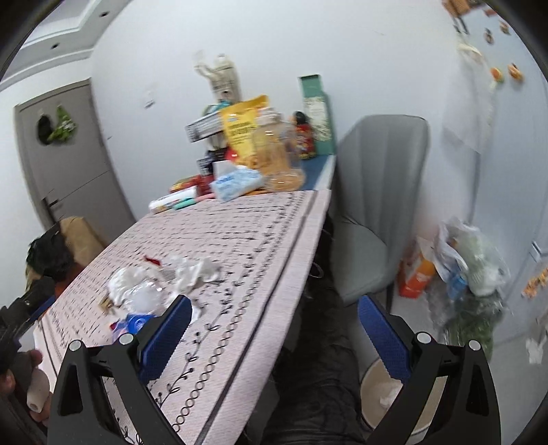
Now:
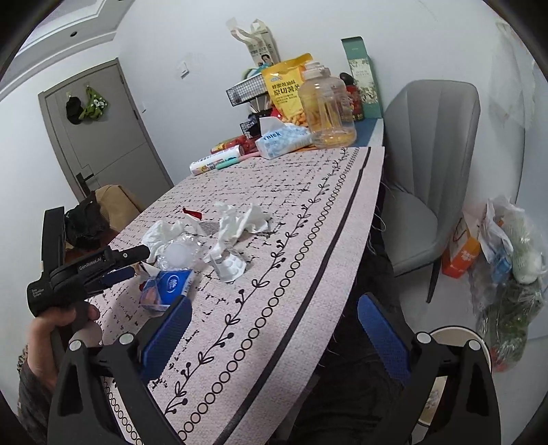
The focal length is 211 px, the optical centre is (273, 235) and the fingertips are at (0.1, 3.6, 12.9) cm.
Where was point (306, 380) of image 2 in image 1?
[254, 404]
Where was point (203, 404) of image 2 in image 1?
[175, 425]
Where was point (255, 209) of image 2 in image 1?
[207, 261]
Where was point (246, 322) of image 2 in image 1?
[203, 359]
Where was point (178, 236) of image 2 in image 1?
[141, 281]
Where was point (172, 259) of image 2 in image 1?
[137, 305]
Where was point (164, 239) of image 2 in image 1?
[129, 284]
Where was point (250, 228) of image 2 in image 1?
[202, 277]
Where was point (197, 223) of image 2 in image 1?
[156, 270]
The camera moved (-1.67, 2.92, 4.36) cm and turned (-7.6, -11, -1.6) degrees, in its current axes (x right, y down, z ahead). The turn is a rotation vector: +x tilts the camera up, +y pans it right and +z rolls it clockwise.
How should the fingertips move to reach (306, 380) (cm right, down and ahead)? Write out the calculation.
Same point in image 1: (254, 404)
Lens distortion: too large to triangulate
Depth ~ 13.1 cm
Right of the camera ~ 2.5 cm
Down from the camera ~ 11.1 cm
From the fingertips = (right, down, depth) - fingertips = (2.5, 11.1, 13.1) - (0.1, 3.6, 12.9) = (2.4, 7.5, 0.2) cm
If I closed now, would that point be between the fingertips? no
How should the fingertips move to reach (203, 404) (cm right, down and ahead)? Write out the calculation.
Same point in image 1: (175, 425)
Lens distortion: too large to triangulate
Depth ~ 12.3 cm
Right of the camera ~ -5.7 cm
Down from the camera ~ 13.8 cm
From the fingertips = (right, down, depth) - fingertips = (-5.7, 13.8, 12.3) - (0.1, 3.6, 12.9) = (-5.8, 10.2, -0.6) cm
If I closed now, would that point be between the fingertips? no
